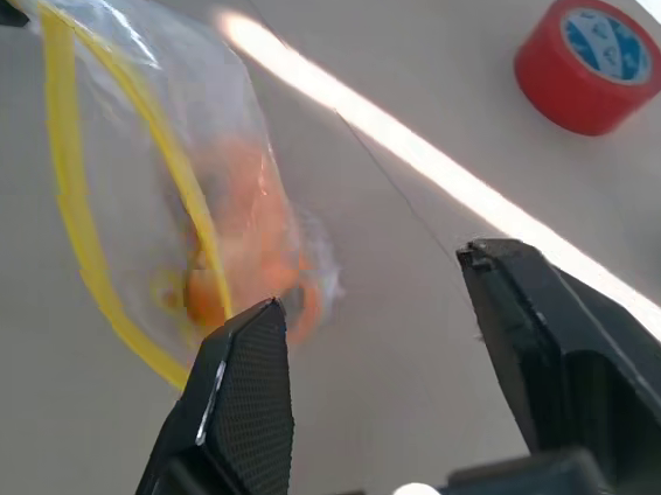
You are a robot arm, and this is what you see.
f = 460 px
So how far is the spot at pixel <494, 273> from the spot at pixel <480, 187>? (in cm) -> Somewhere around 28.6 cm.
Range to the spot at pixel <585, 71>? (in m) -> Approximately 0.346 m.
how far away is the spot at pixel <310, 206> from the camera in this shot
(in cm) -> About 29.0 cm from the camera.
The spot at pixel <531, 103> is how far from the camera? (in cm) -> I'd say 39.0 cm.
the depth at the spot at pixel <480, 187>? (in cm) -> Looks like 34.3 cm.
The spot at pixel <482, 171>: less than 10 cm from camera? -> no
